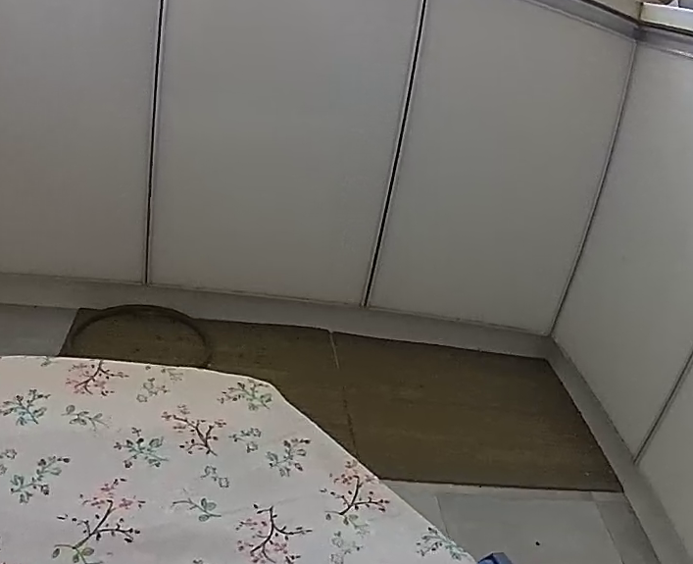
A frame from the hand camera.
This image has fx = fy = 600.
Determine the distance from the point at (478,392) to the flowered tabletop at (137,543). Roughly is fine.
33 inches.
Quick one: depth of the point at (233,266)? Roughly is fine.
41 inches.
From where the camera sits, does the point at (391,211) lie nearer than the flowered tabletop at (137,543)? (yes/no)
No.
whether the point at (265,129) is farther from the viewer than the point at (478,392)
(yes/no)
No.
